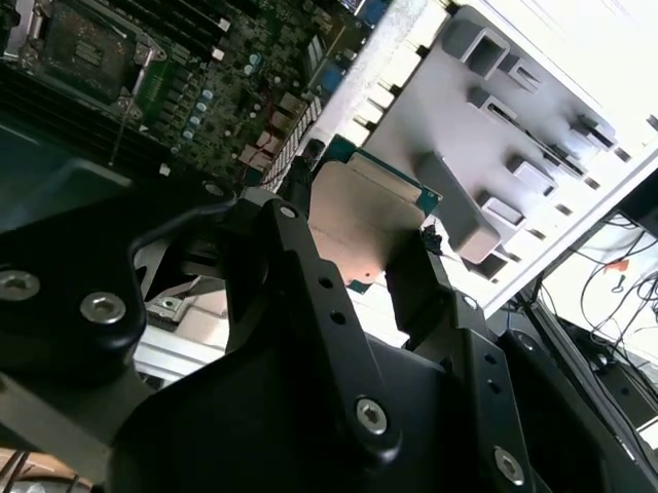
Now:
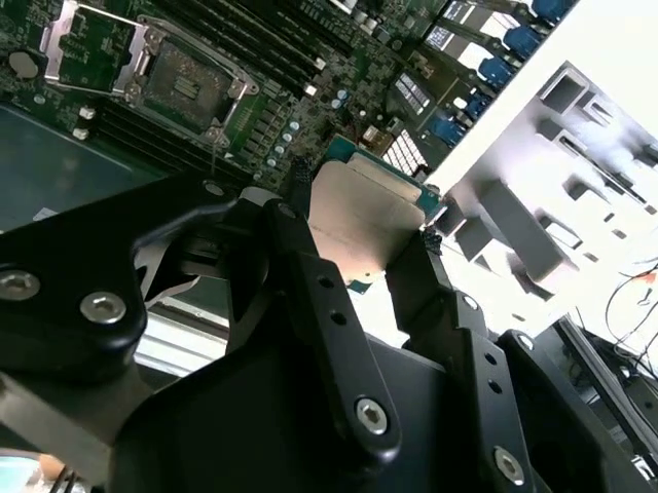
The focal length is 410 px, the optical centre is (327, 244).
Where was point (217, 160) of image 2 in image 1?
[130, 132]
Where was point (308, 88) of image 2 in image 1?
[215, 52]
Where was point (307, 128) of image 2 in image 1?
[223, 98]
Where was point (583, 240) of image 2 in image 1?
[525, 216]
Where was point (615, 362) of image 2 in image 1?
[591, 349]
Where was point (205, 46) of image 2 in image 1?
[102, 7]
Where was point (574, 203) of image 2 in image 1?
[511, 176]
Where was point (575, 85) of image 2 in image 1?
[495, 47]
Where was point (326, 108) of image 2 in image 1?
[240, 75]
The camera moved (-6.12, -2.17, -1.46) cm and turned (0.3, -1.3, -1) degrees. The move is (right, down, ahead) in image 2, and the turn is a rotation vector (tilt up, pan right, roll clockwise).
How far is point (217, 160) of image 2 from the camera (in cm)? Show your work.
In image 1: (130, 132)
Lens distortion: small
Without the rotation = (130, 132) rotated by (-0.3, 1.3, 1) degrees = (144, 132)
Disparity in x = 144 - 217 = -73 px
Pixels from centre = 144 - 327 = -183 px
Depth = (focal length × move right - pixels from centre × move ahead) / disparity = (410 × (-6.12) - (-183) × (-1.46)) / (-73) = (-2509.2 - 267.18) / (-73) = -2776.38 / (-73) = 38.0 cm
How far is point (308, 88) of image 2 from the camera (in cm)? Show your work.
In image 1: (215, 52)
Lens distortion: small
Without the rotation = (215, 52) rotated by (-0.3, 1.3, 1) degrees = (229, 54)
Disparity in x = 229 - 308 = -79 px
Pixels from centre = 229 - 327 = -98 px
Depth = (focal length × move right - pixels from centre × move ahead) / disparity = (410 × (-6.12) - (-98) × (-1.46)) / (-79) = (-2509.2 - 143.08) / (-79) = -2652.28 / (-79) = 33.6 cm
